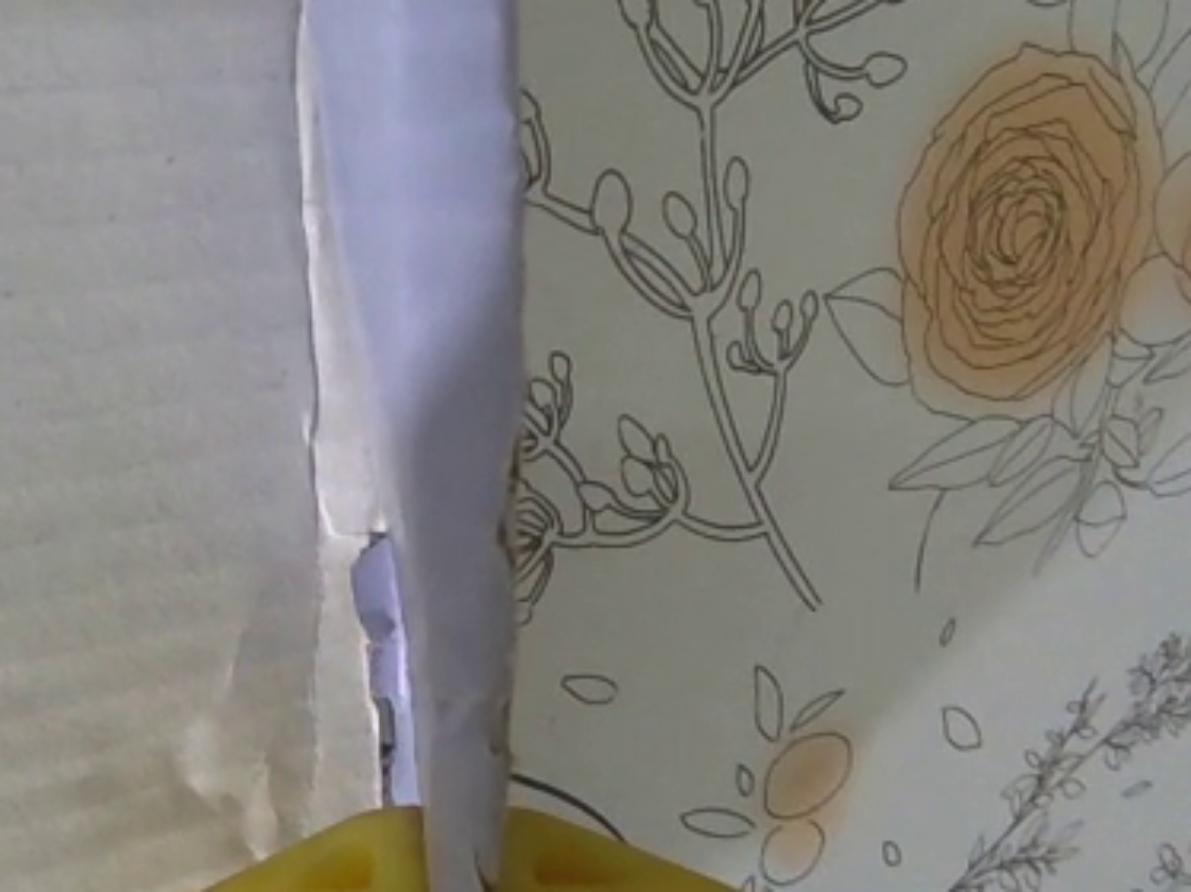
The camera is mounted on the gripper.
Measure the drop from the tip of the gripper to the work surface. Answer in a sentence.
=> The tool tip's height over the work surface is 0.9 in.
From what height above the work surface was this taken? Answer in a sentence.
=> The camera is 3.7 in above the work surface.
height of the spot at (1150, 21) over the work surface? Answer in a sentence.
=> The spot at (1150, 21) is 0.0 in above the work surface.
